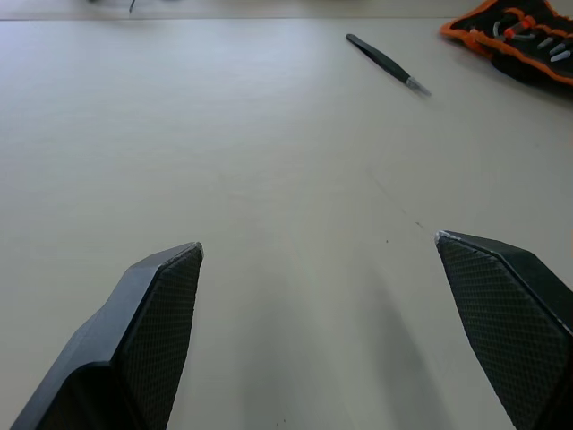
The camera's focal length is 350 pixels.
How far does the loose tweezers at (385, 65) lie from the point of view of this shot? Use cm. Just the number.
29.2

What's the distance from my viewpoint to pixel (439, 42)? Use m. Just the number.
0.354

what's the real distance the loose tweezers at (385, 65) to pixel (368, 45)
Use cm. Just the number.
4.0

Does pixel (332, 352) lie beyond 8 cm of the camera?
Yes

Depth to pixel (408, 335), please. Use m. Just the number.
0.138

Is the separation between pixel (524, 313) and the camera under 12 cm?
Yes

